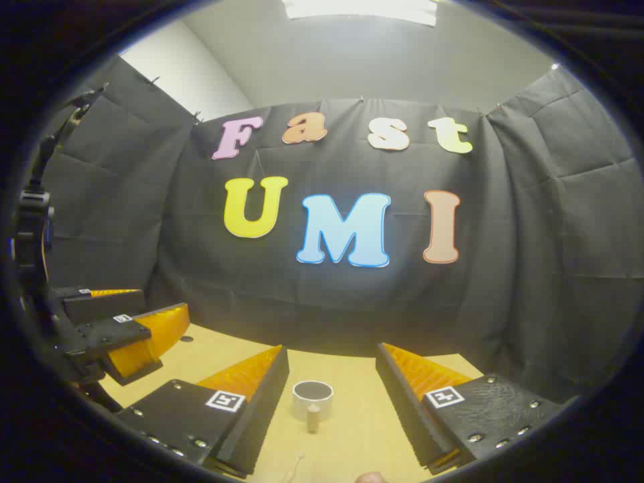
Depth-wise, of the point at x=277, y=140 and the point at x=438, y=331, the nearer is the point at x=438, y=331.
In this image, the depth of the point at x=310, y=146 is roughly 66.1 centimeters.
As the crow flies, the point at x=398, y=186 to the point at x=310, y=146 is 32.5 centimeters.
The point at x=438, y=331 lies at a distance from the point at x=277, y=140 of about 90.6 centimeters.
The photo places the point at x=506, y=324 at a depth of 48.9 centimeters.
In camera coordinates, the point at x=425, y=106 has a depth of 60.9 centimeters.
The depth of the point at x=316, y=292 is 60.2 centimeters.
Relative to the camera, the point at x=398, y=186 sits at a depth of 59.6 centimeters.
